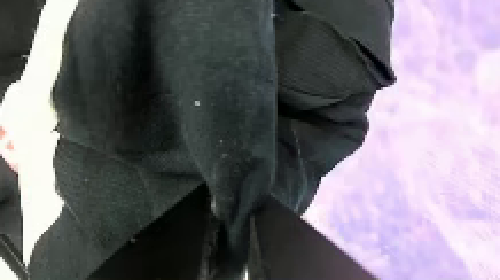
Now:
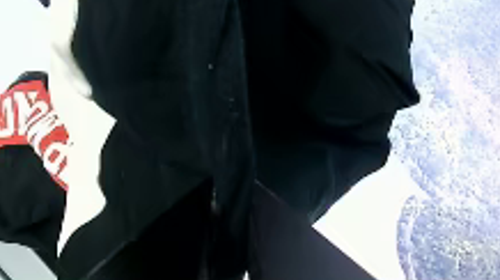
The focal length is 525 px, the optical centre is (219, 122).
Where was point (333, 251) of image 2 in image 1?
on the gripper
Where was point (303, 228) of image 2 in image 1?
on the gripper
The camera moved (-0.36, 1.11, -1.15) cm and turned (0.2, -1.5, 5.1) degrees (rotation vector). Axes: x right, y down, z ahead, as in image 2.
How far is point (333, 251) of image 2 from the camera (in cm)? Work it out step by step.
Same point in image 1: it moves with the camera, so can't triangulate
Estimated depth ≈ 13.6 cm
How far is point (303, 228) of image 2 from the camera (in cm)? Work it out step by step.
Same point in image 1: it moves with the camera, so can't triangulate
Estimated depth ≈ 15.0 cm
